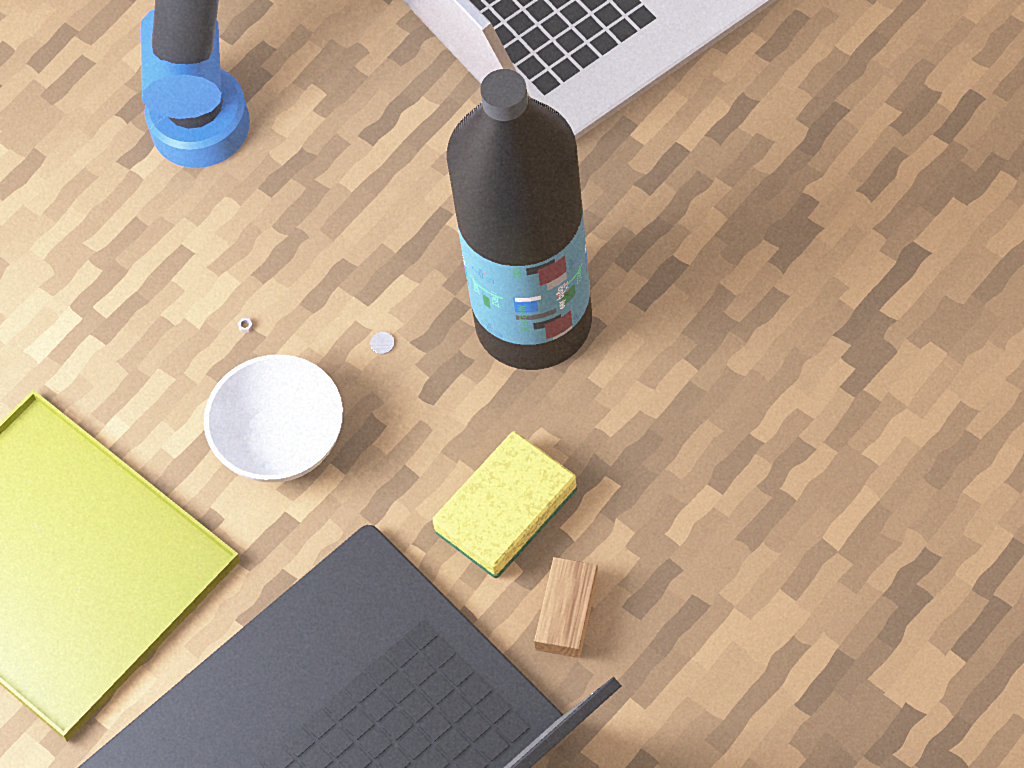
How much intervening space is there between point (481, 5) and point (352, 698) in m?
0.583

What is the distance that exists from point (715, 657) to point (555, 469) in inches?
6.98

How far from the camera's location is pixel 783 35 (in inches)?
87.40

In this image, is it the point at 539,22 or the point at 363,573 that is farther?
the point at 539,22

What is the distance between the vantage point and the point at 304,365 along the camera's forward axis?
2.074 m

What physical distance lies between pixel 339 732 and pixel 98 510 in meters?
0.256

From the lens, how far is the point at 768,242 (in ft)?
7.008

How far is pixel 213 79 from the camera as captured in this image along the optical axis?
6.920ft

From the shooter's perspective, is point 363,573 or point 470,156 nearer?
point 470,156

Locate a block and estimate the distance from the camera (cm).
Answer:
(566, 607), 199.3 cm

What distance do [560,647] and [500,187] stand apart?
331mm

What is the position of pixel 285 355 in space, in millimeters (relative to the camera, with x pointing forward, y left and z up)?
(2077, 165, 21)

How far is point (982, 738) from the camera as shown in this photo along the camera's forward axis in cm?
194.7

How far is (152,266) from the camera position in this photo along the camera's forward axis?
2.164 m

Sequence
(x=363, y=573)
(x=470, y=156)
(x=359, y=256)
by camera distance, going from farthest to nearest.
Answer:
(x=359, y=256) > (x=363, y=573) > (x=470, y=156)

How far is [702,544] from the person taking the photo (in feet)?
6.650

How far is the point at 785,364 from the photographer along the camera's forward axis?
2.088 meters

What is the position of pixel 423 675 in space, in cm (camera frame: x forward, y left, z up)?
(198.2, 6.2, -20.3)

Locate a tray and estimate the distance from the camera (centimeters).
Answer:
[87,566], 204.9 centimeters
